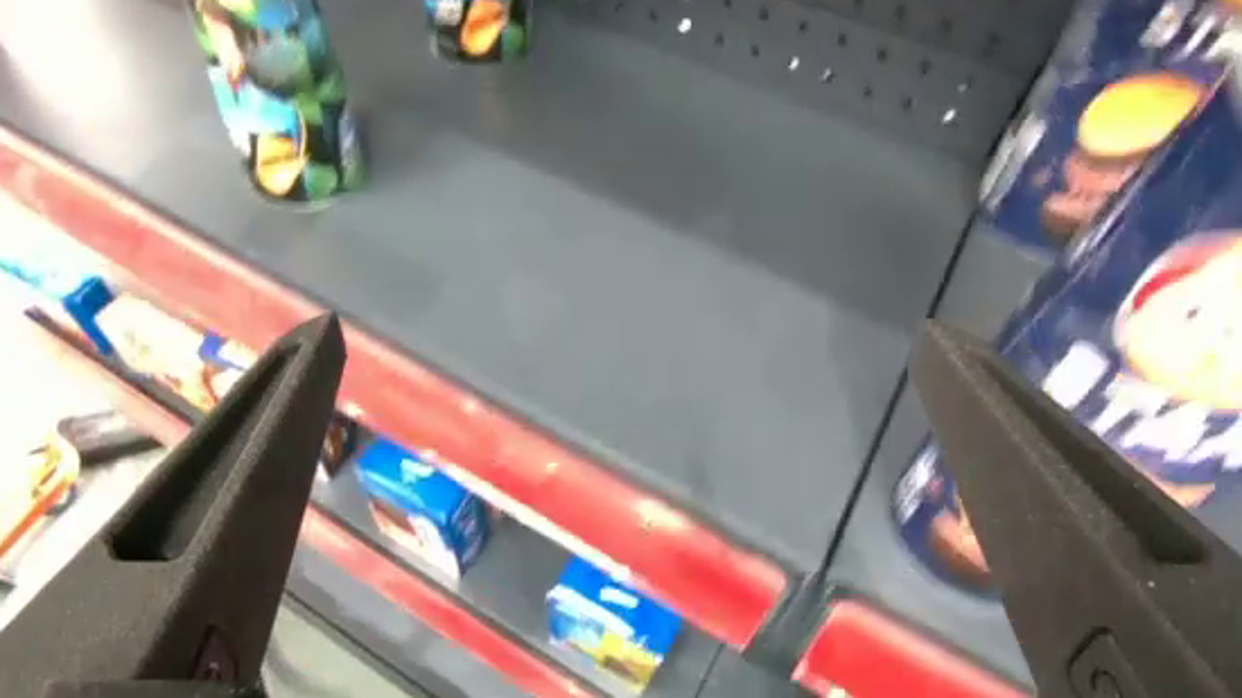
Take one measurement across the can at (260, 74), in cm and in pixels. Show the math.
True span ≈ 6.0 cm
Endpoints: (212, 90), (330, 52)
Span in pixels = √((330 − 212)² + (90 − 52)²) = 124 px
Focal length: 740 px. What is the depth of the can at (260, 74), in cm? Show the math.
Depth = focal length × true span / span in pixels = 740 × 6.0 / 124 = 35.8 cm
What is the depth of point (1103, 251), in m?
0.19
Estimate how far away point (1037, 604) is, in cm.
9.1
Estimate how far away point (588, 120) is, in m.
0.46
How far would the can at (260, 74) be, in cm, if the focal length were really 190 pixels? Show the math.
Depth = focal length × true span / span in pixels = 190 × 6.0 / 124 = 9.2 cm
